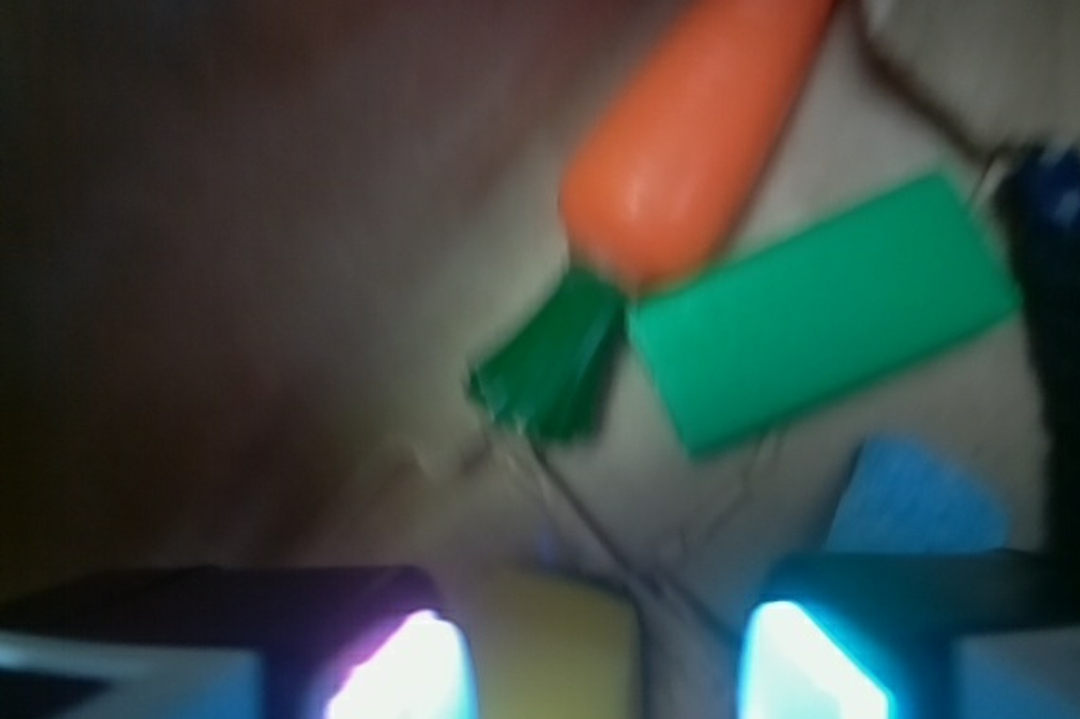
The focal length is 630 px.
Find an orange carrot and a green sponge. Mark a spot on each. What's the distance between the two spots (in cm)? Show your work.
Orange carrot: at (659, 181), depth ≈ 9.7 cm
Green sponge: at (896, 277), depth ≈ 10.3 cm
Difference across the image ≈ 4.3 cm
Depth difference = 10.3 − 9.7 = 0.6 cm
Total distance = √(difference across the image² + depth difference²) = √(4.3² + 0.6²) = 4.3 cm
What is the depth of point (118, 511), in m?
0.098
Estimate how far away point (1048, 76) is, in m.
0.110
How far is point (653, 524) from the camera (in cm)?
12.1
